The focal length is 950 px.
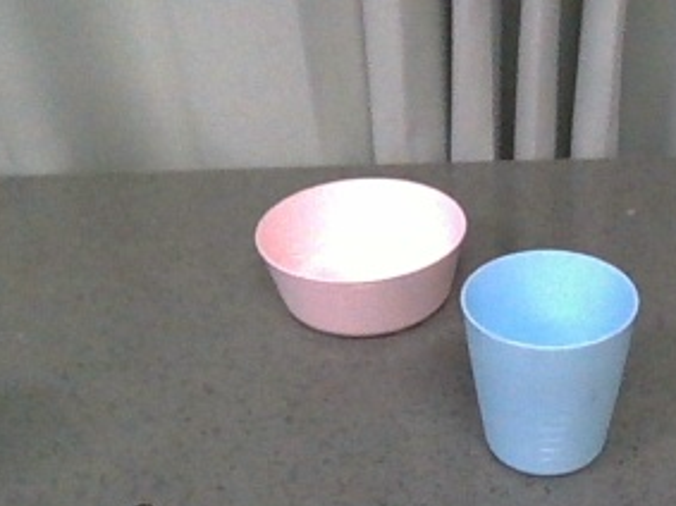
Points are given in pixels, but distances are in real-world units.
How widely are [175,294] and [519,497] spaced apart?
26.7 centimetres

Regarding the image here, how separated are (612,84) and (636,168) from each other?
2.60 inches

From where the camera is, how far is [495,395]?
406mm

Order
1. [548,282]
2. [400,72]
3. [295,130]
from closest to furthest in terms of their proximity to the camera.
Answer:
1. [548,282]
2. [400,72]
3. [295,130]

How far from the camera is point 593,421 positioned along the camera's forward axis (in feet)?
1.33

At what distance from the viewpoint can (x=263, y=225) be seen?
1.867 feet

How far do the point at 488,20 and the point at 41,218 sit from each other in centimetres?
34.1

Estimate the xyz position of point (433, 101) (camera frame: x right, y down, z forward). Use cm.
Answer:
(7.2, -11.2, 71.1)

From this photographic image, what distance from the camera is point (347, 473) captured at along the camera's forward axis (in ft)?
1.44

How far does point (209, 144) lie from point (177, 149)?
0.03 m

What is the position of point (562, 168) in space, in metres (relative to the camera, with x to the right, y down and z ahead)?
(0.170, -0.064, 0.707)

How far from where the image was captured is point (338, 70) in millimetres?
707

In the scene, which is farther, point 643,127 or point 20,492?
point 643,127

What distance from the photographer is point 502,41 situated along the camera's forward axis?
68.9 cm

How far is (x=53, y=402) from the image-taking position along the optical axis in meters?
0.51

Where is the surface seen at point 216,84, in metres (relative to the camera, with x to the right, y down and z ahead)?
(-0.086, -0.122, 0.726)

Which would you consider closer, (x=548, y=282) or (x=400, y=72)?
(x=548, y=282)

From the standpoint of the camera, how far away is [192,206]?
0.70 metres

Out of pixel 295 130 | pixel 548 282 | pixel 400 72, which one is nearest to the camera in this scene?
pixel 548 282

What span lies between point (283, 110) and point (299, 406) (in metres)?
0.30

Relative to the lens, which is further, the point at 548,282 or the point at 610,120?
the point at 610,120

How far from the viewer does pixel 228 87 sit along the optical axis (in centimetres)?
72.5

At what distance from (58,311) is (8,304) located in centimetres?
3.4
